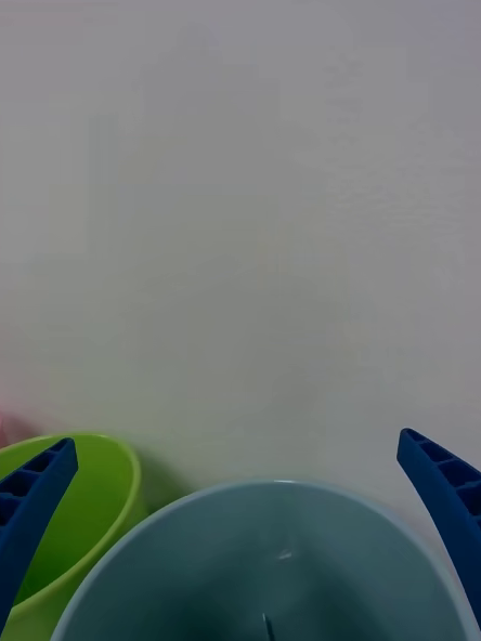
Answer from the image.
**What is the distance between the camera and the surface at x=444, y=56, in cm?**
16.3 cm.

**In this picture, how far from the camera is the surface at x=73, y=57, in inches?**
9.8 in.

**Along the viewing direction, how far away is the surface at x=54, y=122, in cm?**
27.0 cm.

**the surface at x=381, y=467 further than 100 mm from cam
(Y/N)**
Y.

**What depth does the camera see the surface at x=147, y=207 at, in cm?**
25.4 cm.

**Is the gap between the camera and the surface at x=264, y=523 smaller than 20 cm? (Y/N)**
N.

